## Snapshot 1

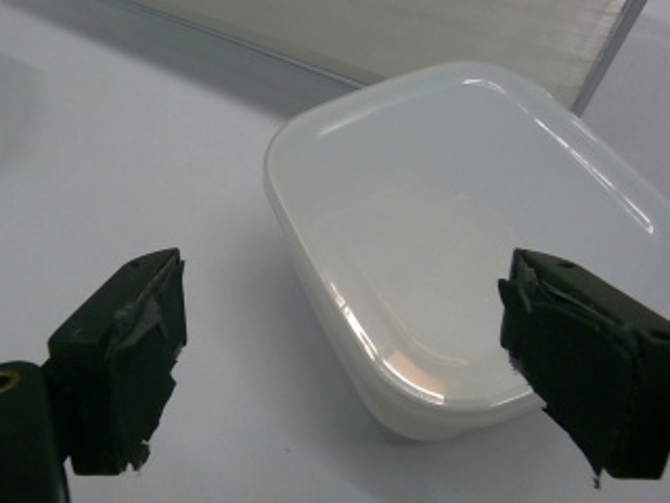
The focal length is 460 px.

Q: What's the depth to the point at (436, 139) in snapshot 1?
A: 171 millimeters
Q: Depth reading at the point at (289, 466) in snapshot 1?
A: 169 millimeters
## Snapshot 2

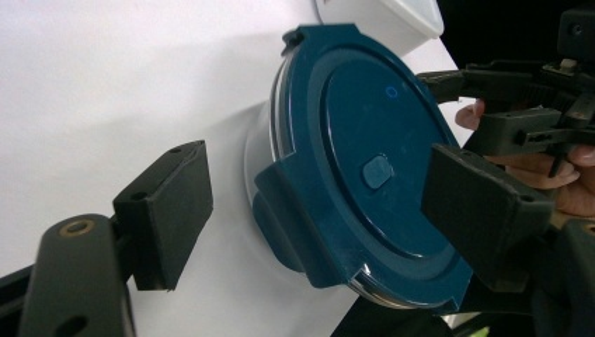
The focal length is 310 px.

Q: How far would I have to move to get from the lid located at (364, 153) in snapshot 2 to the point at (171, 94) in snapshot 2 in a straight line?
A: 106 millimeters
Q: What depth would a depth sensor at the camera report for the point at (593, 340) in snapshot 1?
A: 74 millimeters
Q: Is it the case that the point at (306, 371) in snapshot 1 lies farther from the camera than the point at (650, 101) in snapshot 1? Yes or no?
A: No
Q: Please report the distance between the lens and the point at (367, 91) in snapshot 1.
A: 181 millimeters
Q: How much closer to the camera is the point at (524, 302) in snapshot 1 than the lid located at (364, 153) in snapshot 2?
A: 48 millimeters
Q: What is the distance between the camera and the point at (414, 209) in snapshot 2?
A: 148 millimeters
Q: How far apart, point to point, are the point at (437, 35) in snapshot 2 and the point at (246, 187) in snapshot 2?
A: 243 millimeters
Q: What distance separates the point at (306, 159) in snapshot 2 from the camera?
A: 114 millimeters
